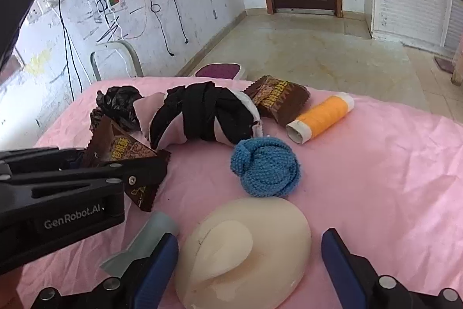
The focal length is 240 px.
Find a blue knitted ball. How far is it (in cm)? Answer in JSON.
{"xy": [266, 167], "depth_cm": 12.4}
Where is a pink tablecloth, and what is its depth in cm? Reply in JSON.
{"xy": [422, 202], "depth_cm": 11.2}
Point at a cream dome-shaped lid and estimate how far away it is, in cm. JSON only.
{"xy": [247, 256], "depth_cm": 10.1}
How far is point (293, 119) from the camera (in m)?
0.17
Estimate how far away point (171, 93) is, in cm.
15.8
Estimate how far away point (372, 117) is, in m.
0.16
